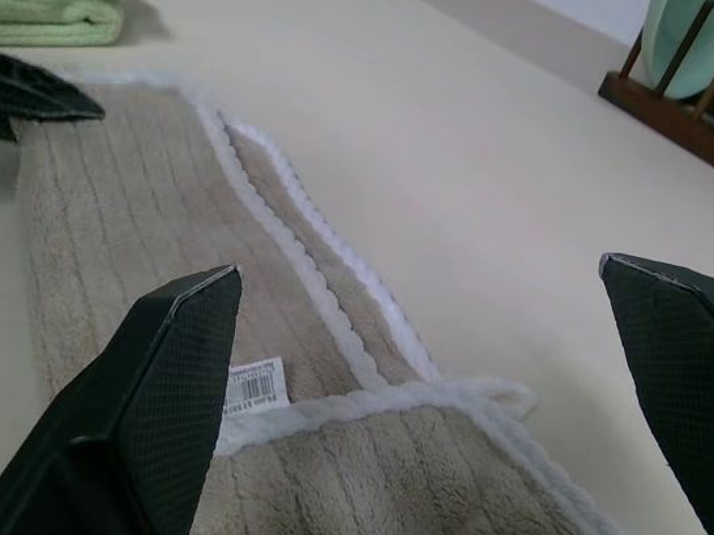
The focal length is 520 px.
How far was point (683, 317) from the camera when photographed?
0.244ft

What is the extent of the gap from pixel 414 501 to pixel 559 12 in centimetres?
67.1

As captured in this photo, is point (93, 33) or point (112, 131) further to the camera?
point (93, 33)

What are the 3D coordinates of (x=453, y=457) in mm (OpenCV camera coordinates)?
(27, 53, 145)

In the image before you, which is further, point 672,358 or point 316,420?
point 316,420

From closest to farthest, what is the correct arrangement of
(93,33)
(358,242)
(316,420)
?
(316,420) → (358,242) → (93,33)

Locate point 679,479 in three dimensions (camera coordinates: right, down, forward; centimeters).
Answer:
(4.8, 3.2, 7.6)

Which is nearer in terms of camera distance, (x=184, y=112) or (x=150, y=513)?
(x=150, y=513)

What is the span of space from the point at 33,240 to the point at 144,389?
16.5 centimetres

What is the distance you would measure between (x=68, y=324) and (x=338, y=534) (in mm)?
111

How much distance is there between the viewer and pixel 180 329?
7.4 centimetres

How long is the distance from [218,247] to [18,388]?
8.1 centimetres

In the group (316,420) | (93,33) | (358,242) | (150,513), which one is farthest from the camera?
(93,33)

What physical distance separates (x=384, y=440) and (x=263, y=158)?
0.17 metres

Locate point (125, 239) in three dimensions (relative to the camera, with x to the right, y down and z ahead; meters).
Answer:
(-0.089, -0.011, 0.199)

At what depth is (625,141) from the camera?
37.3 cm

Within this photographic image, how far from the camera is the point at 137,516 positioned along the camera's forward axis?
2.48 inches

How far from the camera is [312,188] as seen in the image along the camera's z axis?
25.2cm

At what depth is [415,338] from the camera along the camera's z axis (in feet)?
0.62

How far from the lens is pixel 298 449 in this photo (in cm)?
14.2

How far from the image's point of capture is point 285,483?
13.4 centimetres

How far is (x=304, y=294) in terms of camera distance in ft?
0.64
